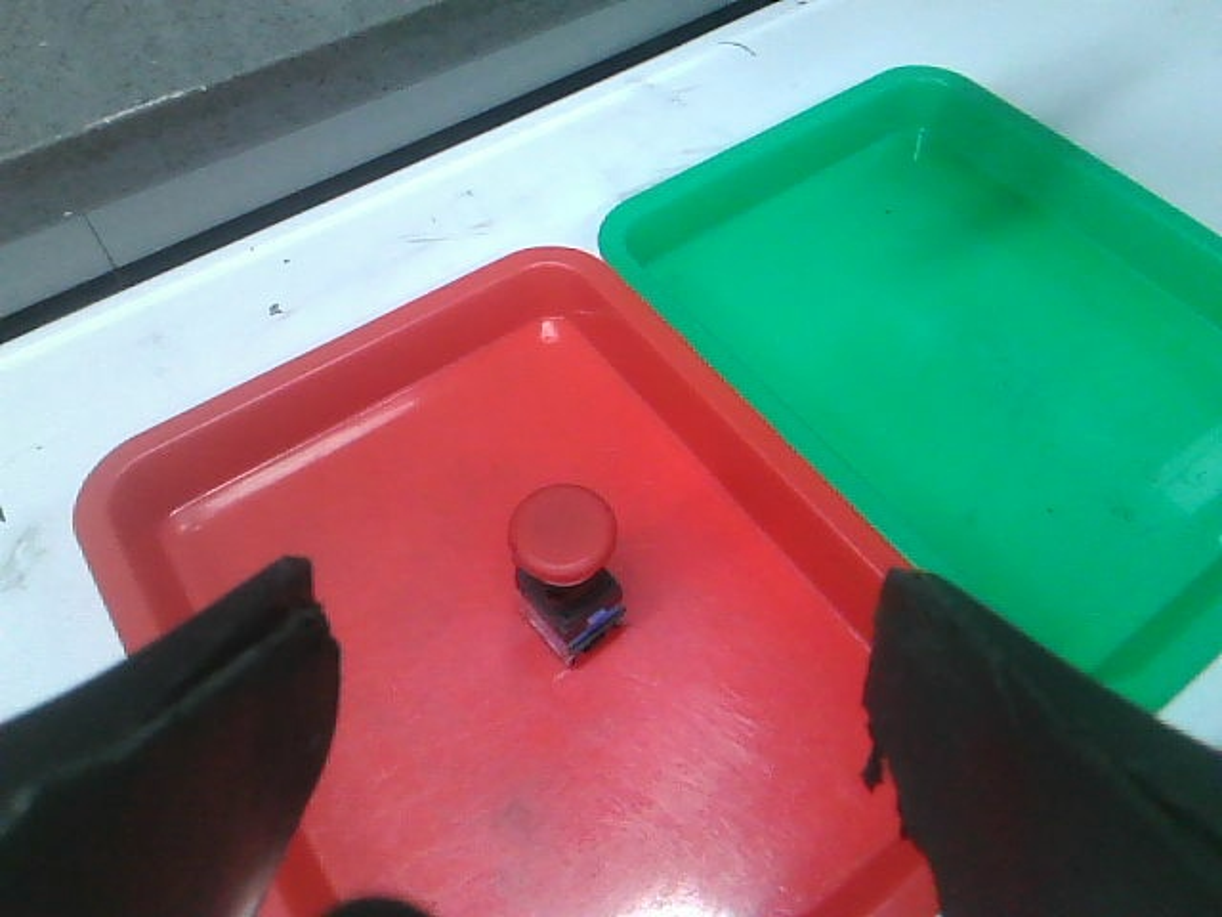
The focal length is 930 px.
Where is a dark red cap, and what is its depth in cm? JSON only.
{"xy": [562, 530], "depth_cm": 31.8}
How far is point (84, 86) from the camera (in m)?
0.448
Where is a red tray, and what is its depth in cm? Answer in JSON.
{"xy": [663, 778], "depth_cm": 34.5}
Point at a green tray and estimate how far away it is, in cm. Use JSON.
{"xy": [969, 319], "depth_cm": 47.8}
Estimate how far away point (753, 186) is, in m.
0.527
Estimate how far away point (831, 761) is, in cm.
34.7
